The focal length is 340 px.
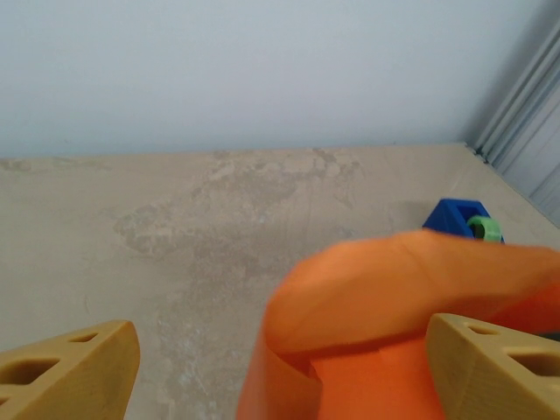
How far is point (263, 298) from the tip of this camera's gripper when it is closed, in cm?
27.6

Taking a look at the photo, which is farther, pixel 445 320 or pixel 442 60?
pixel 442 60

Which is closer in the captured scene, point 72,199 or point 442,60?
point 72,199

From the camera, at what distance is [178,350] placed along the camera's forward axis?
30.7 centimetres

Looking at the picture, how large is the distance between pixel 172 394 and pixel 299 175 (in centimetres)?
34.5

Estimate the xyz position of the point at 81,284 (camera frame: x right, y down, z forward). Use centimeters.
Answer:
(-19.4, 7.7, 33.7)

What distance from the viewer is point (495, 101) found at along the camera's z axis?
71.3 cm

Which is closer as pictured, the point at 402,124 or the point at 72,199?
the point at 72,199

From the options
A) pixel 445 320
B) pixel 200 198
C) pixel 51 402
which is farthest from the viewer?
pixel 200 198

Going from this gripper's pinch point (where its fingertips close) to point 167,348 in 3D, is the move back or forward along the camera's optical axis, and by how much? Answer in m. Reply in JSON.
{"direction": "forward", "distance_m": 0.213}

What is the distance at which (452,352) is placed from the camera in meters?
0.081

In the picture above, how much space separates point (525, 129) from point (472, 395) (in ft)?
2.521

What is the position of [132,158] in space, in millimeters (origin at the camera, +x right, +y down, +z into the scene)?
(-209, -71, 493)

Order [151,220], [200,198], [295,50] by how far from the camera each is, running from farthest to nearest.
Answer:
1. [295,50]
2. [200,198]
3. [151,220]

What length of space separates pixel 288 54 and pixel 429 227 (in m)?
0.329

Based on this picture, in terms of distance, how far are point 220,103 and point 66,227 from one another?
0.290 meters

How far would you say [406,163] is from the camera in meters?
0.612

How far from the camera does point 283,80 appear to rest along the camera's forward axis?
0.550m

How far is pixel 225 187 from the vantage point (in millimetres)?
480

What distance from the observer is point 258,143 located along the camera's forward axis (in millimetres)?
620

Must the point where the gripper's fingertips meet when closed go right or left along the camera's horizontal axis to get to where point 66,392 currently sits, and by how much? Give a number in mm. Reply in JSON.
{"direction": "left", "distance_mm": 41}

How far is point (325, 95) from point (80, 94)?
382 mm

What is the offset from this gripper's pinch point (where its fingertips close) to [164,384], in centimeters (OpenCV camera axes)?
(-9.5, 11.5, 19.1)

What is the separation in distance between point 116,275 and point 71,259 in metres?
0.053

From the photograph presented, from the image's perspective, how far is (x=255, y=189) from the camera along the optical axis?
1.601 ft

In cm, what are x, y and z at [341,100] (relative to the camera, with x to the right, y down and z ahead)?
(11.7, -19.3, 61.2)

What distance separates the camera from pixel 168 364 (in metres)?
0.297
